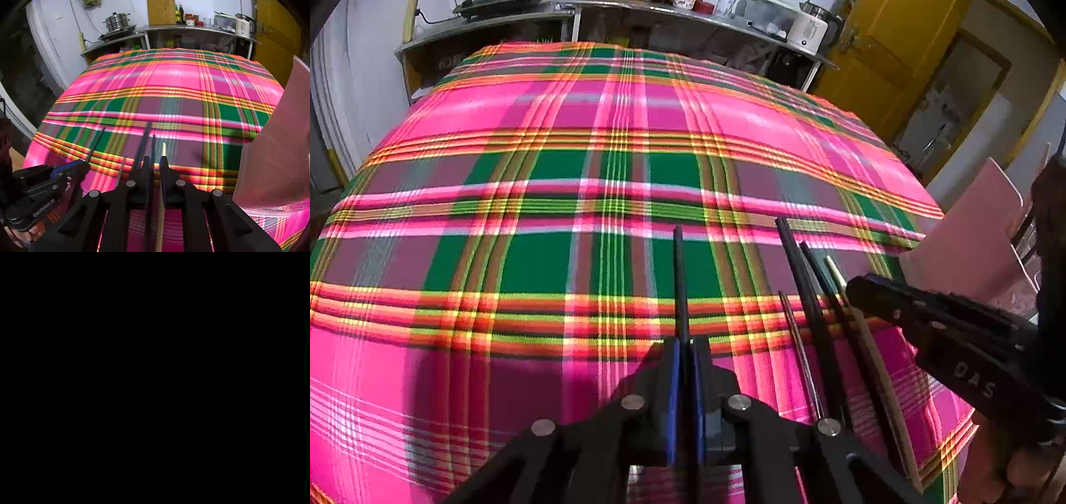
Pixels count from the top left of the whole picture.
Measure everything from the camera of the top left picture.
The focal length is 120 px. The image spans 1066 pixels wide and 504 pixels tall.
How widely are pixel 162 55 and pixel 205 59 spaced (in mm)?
138

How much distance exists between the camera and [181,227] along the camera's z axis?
3.72 inches

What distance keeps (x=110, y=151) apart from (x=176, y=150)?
9.2 centimetres

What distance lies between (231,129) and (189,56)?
28.3 cm

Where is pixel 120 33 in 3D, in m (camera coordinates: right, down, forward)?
(-0.312, -0.893, 0.800)

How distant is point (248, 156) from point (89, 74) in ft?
1.630

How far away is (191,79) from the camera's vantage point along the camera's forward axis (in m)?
0.223

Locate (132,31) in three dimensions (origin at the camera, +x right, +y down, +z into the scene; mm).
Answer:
(-219, -997, 890)

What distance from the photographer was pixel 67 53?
2.486 ft

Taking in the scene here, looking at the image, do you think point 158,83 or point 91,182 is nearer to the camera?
point 91,182

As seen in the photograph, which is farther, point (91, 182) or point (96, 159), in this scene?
point (96, 159)

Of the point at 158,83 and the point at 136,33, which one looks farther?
the point at 136,33

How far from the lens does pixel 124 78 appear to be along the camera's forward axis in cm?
26.8

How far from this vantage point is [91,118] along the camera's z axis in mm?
211

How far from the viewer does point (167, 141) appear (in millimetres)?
158

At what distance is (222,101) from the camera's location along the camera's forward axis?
0.595 ft

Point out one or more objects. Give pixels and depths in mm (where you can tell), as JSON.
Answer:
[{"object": "pale pink plastic container", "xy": [280, 145]}, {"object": "pale chopstick", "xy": [164, 149], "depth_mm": 153}, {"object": "black chopstick", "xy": [153, 147], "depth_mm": 157}]

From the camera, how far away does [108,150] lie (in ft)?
0.545
